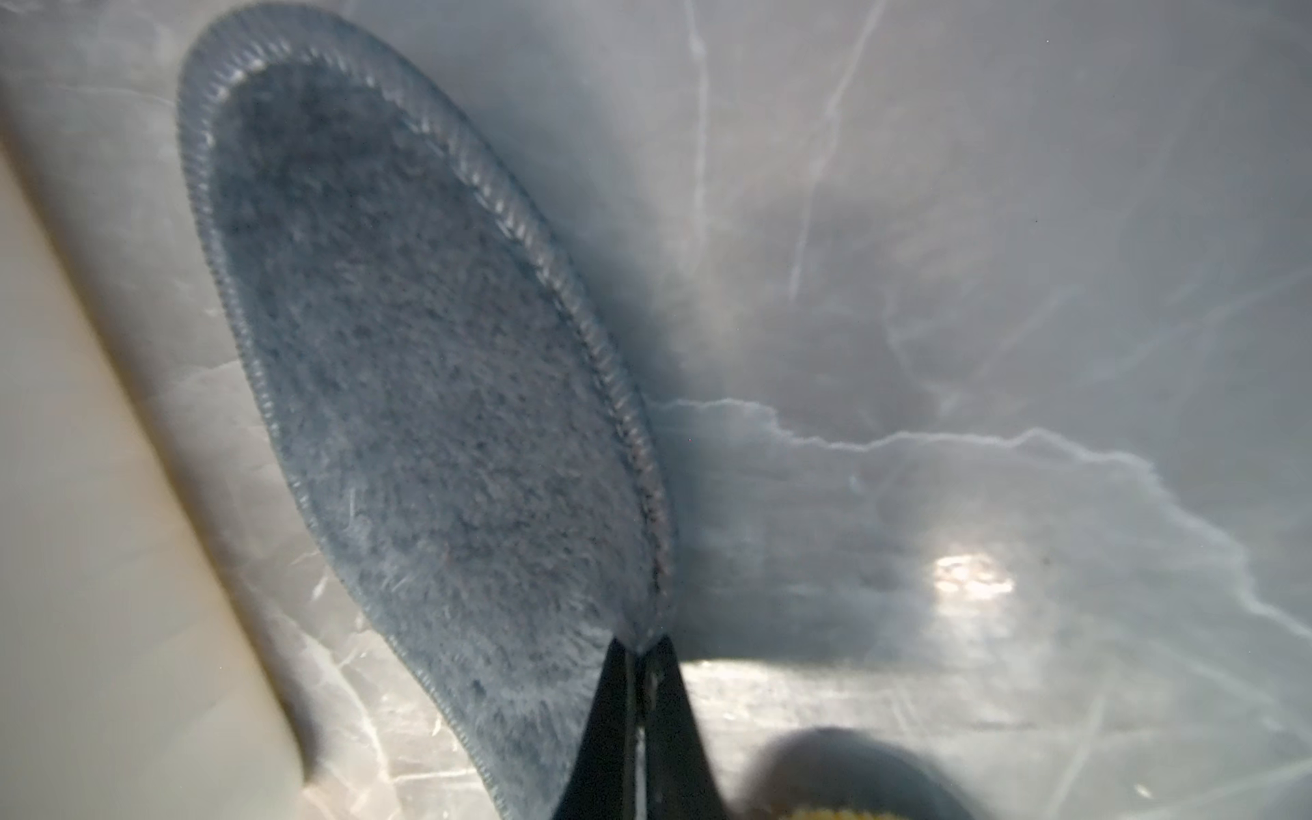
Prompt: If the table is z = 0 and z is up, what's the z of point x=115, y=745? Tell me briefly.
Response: It's 1.5 in up.

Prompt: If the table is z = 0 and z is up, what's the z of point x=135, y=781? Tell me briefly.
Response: Its height is 1.5 in.

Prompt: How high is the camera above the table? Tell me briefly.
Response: It's 3.2 in up.

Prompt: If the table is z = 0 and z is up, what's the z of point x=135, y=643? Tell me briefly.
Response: Its height is 1.1 in.

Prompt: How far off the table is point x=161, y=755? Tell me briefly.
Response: Its height is 1.3 in.

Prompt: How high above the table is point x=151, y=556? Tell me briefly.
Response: Its height is 0.7 in.

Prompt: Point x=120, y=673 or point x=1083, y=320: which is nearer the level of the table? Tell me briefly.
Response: Point x=1083, y=320 is lower.

